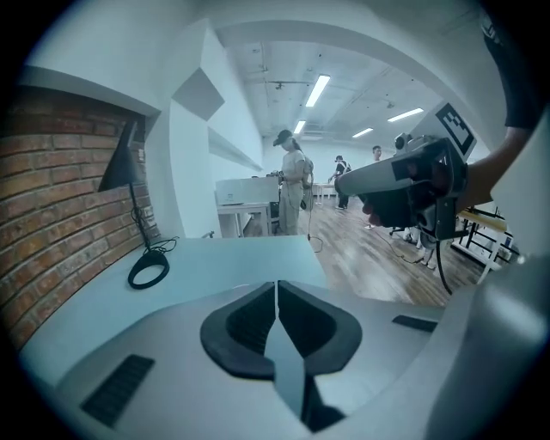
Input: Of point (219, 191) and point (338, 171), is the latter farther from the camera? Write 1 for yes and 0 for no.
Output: 1
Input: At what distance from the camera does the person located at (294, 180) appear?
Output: The person located at (294, 180) appears at a camera distance of 5.0 feet.
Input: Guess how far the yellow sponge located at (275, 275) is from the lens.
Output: No yellow sponge in view, so I can't say.
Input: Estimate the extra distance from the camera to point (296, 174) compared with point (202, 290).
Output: Point (296, 174) sits deeper in the scene than point (202, 290), by 4.0 feet.
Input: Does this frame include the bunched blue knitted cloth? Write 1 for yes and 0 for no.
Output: 0
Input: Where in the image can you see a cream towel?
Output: This photo doesn't show any cream towel.
